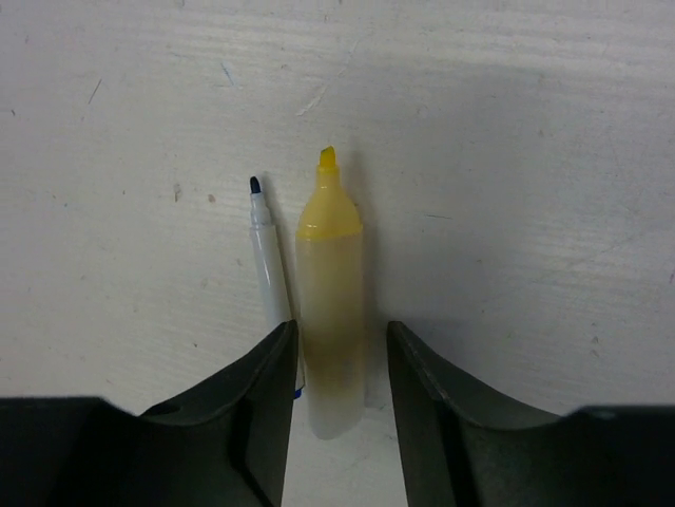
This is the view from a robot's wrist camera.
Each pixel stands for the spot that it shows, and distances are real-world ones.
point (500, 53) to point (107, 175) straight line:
15 cm
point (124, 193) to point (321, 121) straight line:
9 cm
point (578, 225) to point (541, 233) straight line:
1 cm
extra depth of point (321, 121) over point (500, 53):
2 cm
